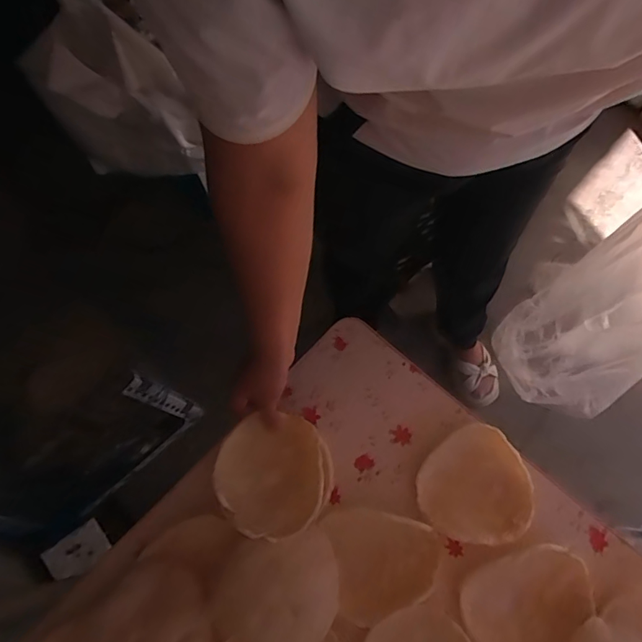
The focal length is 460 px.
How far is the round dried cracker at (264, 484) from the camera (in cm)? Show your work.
Edge pixels: (280, 413), (280, 539)
Physical span ≈ 14.4 cm
Apparent span = 539 - 413 = 126 px
Depth = focal length · physical span / apparent span = 460 · 14.4 / 126 = 52.6 cm
